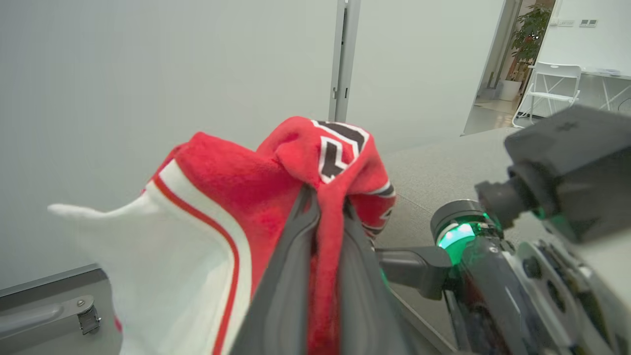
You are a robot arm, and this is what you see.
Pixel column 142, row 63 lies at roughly 49.5 centimetres from the camera.
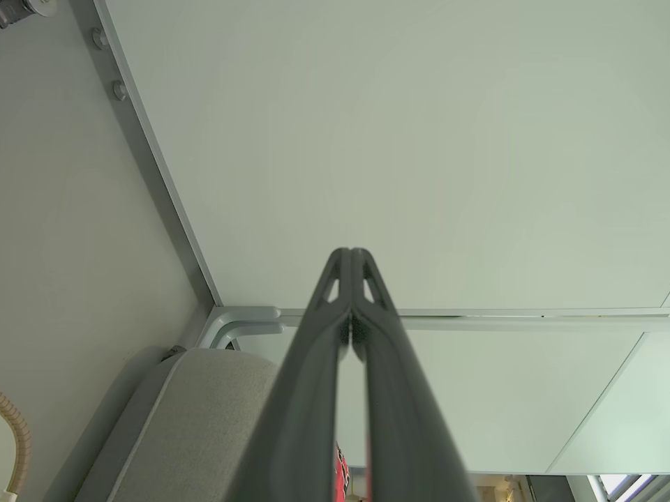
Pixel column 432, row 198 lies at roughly 68.0 centimetres from the camera.
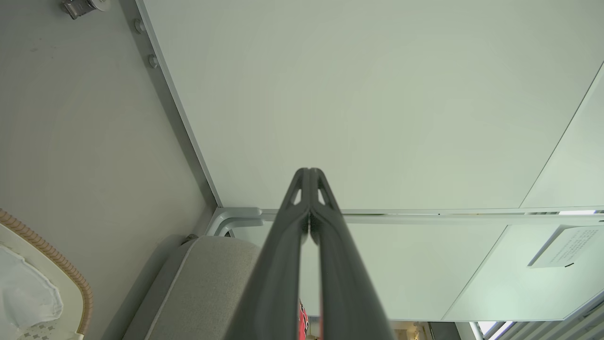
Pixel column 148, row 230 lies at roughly 64.4 centimetres from the camera.
